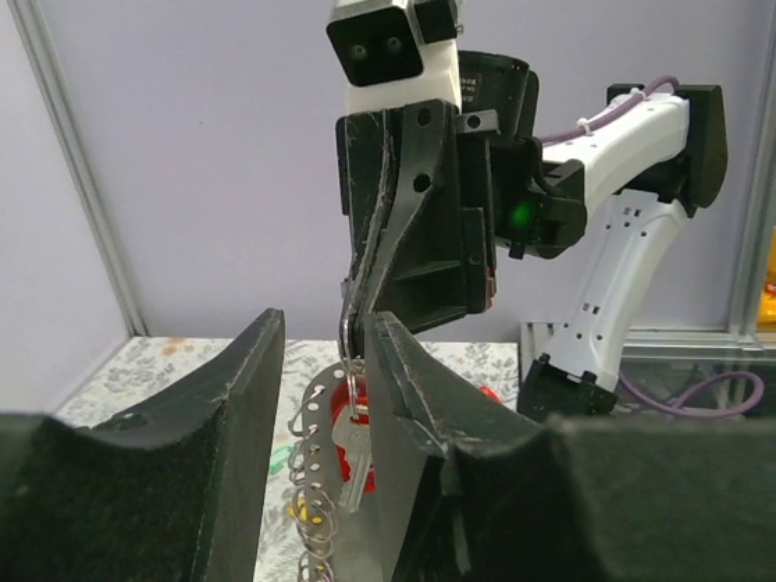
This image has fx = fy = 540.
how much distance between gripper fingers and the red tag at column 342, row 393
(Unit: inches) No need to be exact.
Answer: 2 inches.
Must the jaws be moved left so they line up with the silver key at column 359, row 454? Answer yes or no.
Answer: No.
